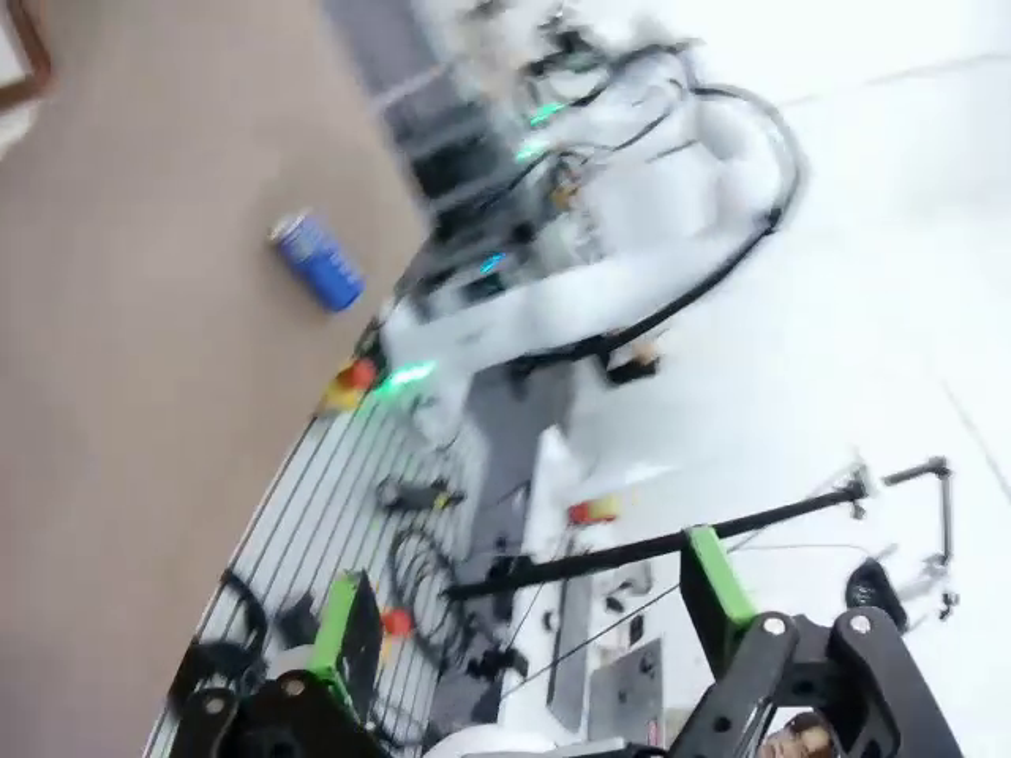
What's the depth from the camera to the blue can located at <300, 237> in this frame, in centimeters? Roughly 63.8 centimeters.
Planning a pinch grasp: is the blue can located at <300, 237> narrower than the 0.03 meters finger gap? nope
